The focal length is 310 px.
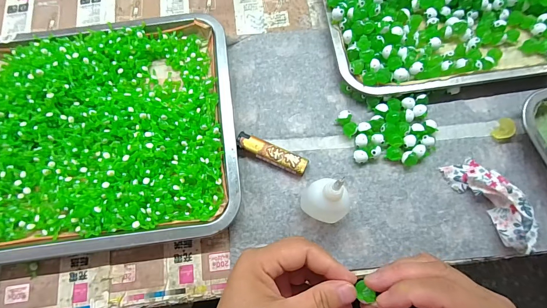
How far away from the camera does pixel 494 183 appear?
0.30 meters

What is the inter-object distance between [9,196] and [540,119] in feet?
1.87

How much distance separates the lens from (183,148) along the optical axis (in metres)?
0.33

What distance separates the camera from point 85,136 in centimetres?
32.7

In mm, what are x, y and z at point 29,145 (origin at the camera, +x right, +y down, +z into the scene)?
(-261, -10, 327)

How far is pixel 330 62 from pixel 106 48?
260 millimetres

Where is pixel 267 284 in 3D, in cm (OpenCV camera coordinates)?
(-0.4, 9.2, 21.6)

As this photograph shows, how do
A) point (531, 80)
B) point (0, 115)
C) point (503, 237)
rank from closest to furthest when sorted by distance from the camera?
point (503, 237), point (0, 115), point (531, 80)

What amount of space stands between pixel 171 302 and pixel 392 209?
23.8 cm

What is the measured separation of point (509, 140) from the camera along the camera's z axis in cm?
33.3

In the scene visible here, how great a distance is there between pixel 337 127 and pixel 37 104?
0.33m

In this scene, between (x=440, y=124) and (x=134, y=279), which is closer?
(x=134, y=279)

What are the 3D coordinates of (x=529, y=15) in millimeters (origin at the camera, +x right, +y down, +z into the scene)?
(308, -167, 367)

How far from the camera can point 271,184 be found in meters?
0.32

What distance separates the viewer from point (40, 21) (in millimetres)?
394

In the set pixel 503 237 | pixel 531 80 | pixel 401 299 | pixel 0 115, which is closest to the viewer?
pixel 401 299

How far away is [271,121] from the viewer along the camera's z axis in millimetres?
346

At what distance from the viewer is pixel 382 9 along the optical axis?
376 millimetres

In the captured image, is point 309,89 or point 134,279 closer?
point 134,279

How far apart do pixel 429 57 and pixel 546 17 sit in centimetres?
14.7

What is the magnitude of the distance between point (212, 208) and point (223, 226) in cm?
2.3

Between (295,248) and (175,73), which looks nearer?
(295,248)

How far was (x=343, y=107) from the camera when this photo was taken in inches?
13.80
